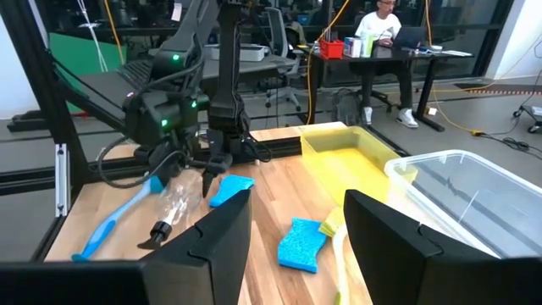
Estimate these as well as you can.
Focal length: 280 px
Check whether the distance from the camera to pixel (351,46) exceeds 99cm. Yes or no?
Answer: yes
How far away from the viewer does pixel (340,165) sit, in centimetres?
Answer: 72.1
How distant is pixel (384,156) from pixel (340,165), in centimetres?
Answer: 11.1
